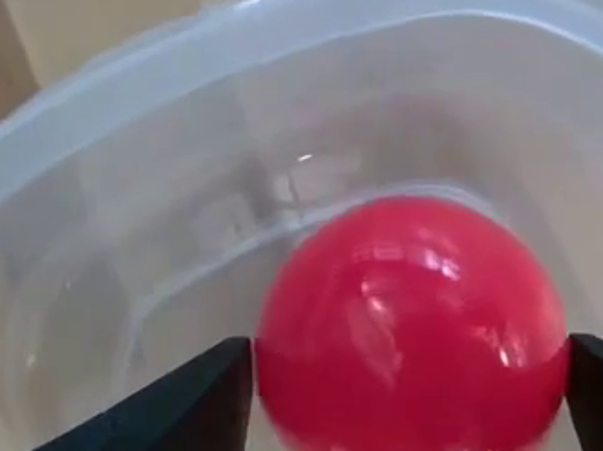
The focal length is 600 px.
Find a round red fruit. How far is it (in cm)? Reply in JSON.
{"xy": [413, 358], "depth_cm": 8.8}
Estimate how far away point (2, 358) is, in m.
0.148
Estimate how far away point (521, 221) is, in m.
0.134
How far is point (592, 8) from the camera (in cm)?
12.3
